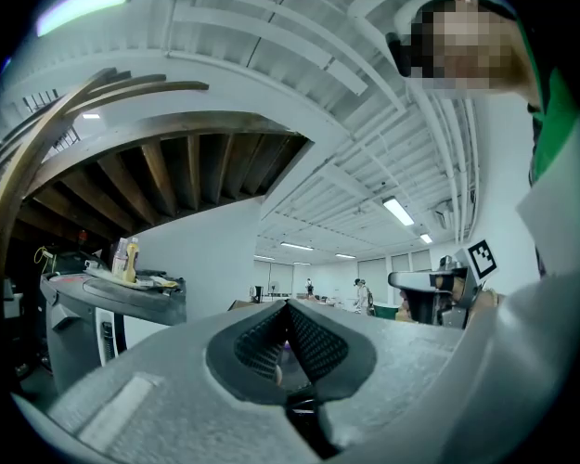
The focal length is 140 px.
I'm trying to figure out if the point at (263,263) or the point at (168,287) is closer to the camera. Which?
the point at (168,287)
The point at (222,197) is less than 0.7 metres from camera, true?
nope
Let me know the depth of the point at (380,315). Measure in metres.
4.20 metres
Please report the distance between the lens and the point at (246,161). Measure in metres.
1.24 metres
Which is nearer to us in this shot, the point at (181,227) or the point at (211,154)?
the point at (211,154)
